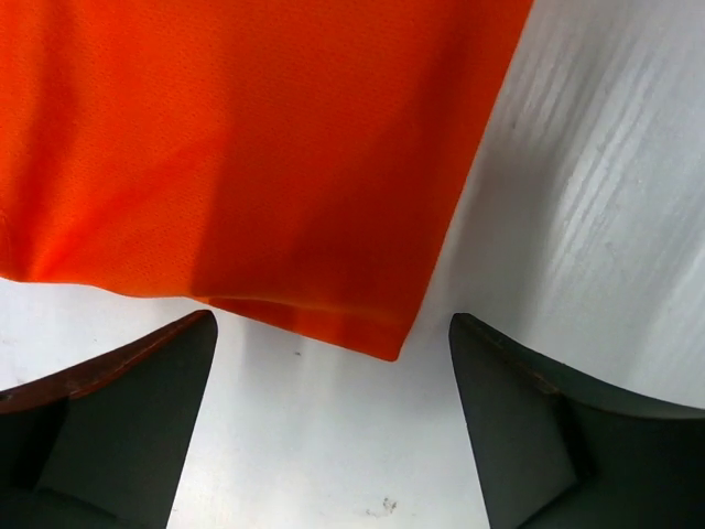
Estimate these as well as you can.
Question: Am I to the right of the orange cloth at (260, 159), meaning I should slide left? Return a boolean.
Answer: true

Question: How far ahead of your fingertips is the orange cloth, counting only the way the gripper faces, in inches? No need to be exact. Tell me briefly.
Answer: 1 inch forward.

